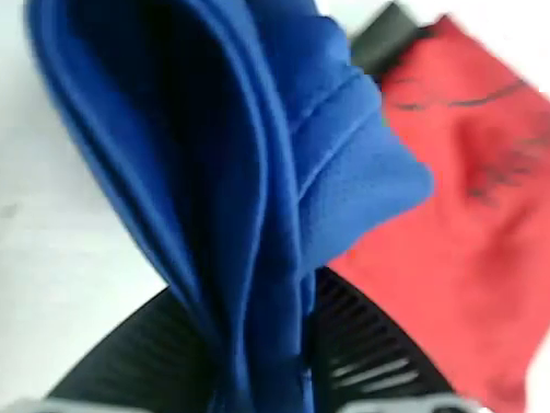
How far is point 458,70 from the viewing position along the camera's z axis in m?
0.251

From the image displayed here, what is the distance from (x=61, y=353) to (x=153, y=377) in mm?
205

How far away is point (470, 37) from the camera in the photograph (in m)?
0.255

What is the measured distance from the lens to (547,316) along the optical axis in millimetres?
257

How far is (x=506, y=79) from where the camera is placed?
25.5cm

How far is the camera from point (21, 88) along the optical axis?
262 millimetres

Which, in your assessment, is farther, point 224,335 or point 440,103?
point 440,103

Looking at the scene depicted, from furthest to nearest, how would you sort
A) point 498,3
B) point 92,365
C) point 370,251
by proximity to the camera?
point 498,3 → point 370,251 → point 92,365

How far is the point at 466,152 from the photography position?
250 millimetres

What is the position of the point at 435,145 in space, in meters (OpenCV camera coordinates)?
(0.079, -0.030, 0.245)

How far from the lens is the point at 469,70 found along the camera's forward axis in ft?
0.826

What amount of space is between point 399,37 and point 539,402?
242mm

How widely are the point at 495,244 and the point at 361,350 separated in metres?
0.181

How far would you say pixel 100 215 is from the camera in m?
0.269

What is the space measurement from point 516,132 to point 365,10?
11.3 centimetres

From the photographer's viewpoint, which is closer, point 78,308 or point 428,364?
point 428,364

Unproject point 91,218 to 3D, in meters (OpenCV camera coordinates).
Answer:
(-0.099, 0.006, 0.268)

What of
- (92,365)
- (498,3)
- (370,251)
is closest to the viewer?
(92,365)

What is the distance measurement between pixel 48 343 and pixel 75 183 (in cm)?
8.6

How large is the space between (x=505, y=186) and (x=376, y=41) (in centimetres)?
9.8

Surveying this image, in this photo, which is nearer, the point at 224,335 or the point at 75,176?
the point at 224,335

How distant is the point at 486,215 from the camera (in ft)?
0.818

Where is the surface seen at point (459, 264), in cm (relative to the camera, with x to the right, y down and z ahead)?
(9.3, 2.9, 25.2)
